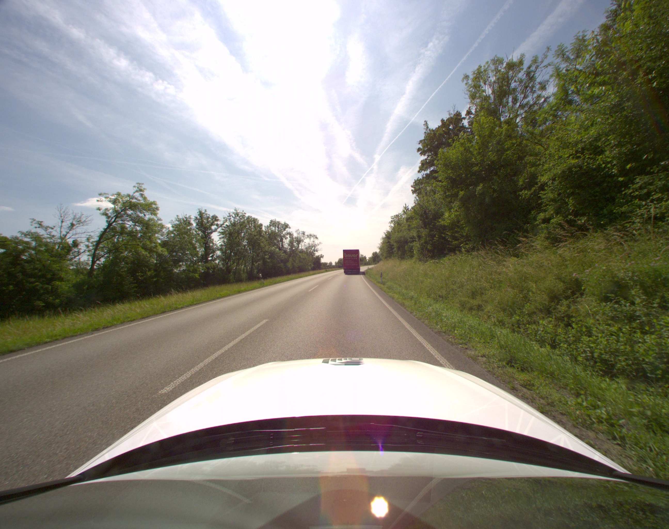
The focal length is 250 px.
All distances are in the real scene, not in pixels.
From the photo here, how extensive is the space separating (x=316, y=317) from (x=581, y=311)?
598 centimetres

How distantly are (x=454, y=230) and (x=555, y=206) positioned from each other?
26.5 feet

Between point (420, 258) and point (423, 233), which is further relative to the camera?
point (420, 258)

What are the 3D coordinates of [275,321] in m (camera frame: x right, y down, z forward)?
(-1.77, 1.59, 6.94)

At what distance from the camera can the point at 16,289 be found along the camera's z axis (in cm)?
1999

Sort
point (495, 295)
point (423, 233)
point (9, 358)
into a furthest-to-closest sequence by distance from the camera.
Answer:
point (423, 233)
point (495, 295)
point (9, 358)

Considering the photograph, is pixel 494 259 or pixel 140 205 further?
pixel 140 205

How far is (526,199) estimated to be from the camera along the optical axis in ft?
33.1

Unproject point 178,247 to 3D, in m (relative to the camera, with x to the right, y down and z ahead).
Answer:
(-20.57, -2.00, 32.06)

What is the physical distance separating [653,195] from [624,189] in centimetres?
95

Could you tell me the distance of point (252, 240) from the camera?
54.3 m

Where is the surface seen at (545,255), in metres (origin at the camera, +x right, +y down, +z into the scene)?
(5.72, -0.21, 6.94)

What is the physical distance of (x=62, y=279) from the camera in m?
20.7

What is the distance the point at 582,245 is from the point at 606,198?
264 cm

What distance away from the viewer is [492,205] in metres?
11.0

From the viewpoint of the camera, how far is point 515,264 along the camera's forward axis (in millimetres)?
7046

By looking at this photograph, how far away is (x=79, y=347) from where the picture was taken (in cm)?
506

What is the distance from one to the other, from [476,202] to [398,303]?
561 cm

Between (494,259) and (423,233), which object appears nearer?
(494,259)

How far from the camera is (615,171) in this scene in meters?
6.32

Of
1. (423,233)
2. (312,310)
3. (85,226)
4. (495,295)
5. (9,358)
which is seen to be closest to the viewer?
(9,358)

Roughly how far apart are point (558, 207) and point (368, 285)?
40.0 ft

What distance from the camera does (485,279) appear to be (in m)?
8.60
